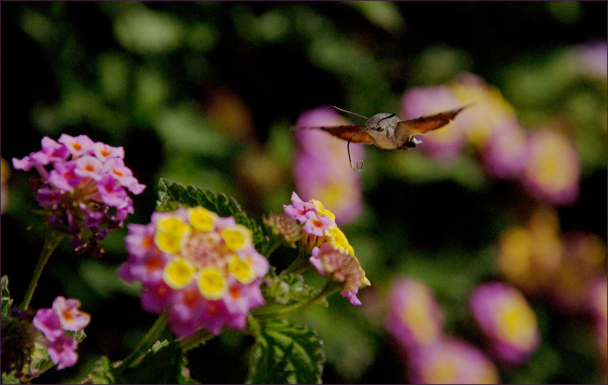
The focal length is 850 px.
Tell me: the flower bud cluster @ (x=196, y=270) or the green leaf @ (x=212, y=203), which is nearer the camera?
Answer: The flower bud cluster
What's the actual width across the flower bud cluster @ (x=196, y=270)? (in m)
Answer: ~0.030 metres
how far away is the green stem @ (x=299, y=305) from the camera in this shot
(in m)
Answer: ~0.190 metres
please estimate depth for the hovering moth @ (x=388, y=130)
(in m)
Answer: ~0.229 metres
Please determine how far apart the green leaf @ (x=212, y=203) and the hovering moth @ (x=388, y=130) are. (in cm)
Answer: ~5.6 centimetres
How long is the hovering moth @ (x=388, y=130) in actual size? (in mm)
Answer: ~49 millimetres
